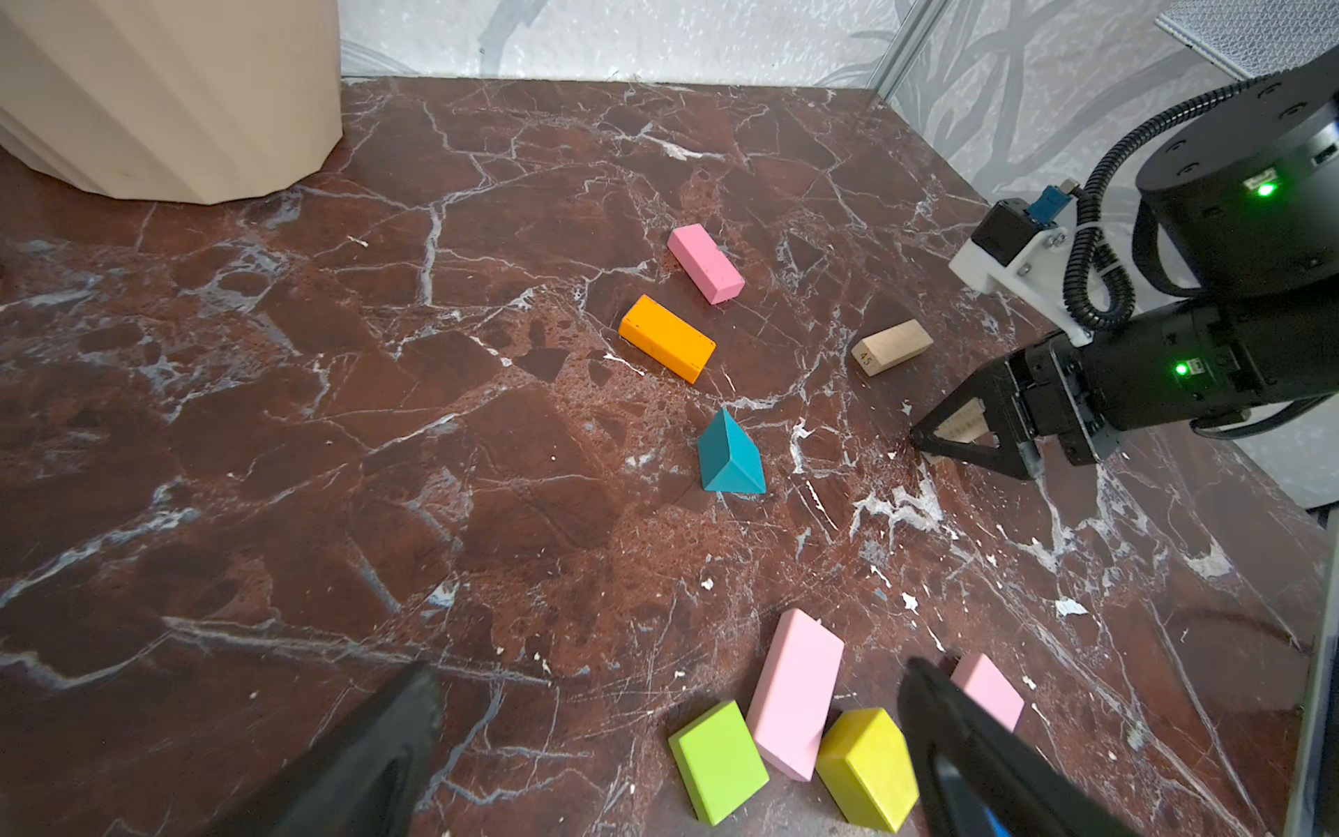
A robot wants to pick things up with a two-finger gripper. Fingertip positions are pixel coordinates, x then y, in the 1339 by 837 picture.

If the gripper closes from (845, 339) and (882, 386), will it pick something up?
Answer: Yes

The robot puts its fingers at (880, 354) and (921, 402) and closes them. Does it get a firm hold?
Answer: No

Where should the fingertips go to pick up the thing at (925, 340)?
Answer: [[871, 329], [908, 375]]

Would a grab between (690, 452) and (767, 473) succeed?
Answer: No

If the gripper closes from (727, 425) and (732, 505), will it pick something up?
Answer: Yes

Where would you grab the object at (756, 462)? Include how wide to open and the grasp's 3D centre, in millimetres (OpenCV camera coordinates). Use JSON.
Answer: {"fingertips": [[695, 420], [746, 509]], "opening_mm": 57, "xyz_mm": [30, 25, 270]}

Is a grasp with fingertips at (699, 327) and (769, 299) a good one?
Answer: No

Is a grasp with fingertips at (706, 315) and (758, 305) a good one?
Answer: No

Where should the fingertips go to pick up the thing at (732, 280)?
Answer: [[684, 307], [756, 283]]

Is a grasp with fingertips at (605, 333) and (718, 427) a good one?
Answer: No

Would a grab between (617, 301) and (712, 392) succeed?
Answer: Yes

